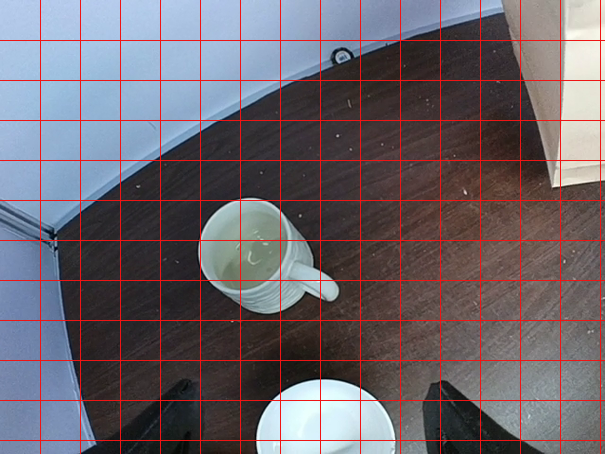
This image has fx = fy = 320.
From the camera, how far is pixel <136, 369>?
Approximately 34 centimeters.
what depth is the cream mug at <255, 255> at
Approximately 35 centimeters.
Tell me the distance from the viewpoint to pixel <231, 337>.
Approximately 33 centimeters.
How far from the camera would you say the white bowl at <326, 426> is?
Approximately 27 centimeters.
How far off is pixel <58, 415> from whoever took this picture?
Approximately 31 centimeters.
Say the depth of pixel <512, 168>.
Approximately 35 centimeters.
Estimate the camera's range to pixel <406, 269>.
Approximately 33 centimeters.
